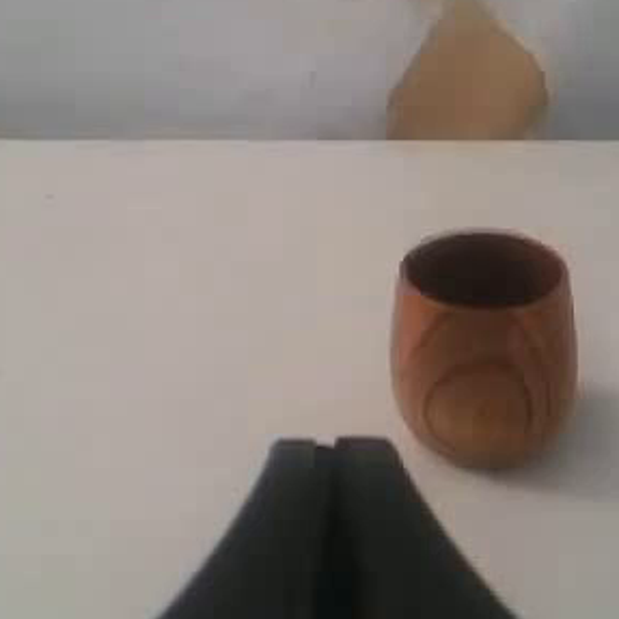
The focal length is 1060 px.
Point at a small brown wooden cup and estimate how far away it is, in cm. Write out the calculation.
Pixel: (482, 356)
Opposite edges: (484, 231), (484, 466)
Span in the image = 466 - 231 = 235 px
Physical span ≈ 9.7 cm
Distance from the camera = focal length × physical span / span in the image = 1060 × 9.7 / 235 = 43.8 cm
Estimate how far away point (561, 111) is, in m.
0.77
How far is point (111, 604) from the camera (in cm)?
36.7
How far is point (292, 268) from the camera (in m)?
0.59
